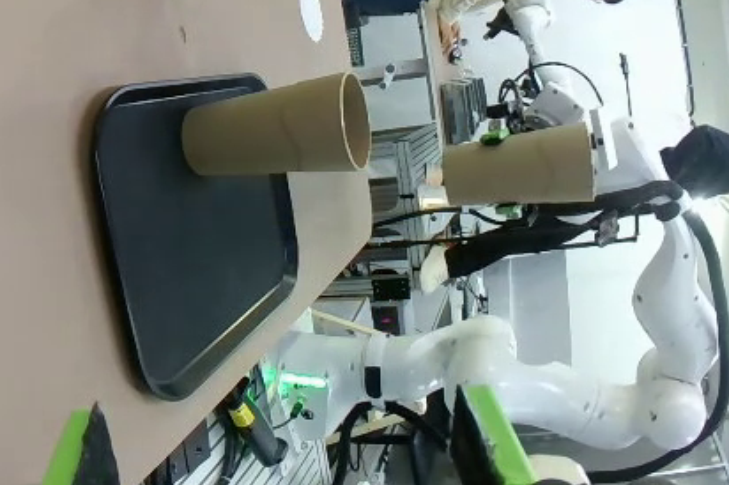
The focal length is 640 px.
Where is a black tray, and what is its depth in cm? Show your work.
Position in the image: (200, 248)
Edges: (171, 83), (223, 359)
Apparent size = sqrt((223 - 171)**2 + (359 - 83)**2) = 281 px
Actual size ~ 26.3 cm
Depth = focal length * actual size / apparent size = 640 * 26.3 / 281 = 59.9 cm
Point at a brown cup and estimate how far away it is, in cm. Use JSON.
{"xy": [306, 126], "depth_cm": 51.9}
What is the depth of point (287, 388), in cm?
101.9
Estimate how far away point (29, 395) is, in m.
0.375
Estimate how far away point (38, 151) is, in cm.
40.8
